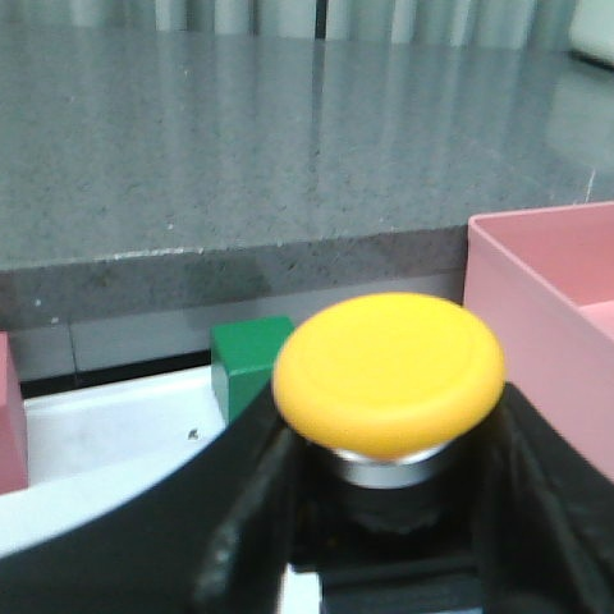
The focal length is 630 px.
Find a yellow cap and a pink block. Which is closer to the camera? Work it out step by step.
Yellow cap: at (386, 376), depth ≈ 10.0 cm
Pink block: at (8, 421), depth ≈ 29.7 cm
Compare the depths: 10.0 < 29.7
Closer: yellow cap
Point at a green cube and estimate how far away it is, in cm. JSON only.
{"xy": [247, 346], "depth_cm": 36.9}
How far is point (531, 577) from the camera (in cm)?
8.3
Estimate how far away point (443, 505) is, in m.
0.106
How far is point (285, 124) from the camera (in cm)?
58.8
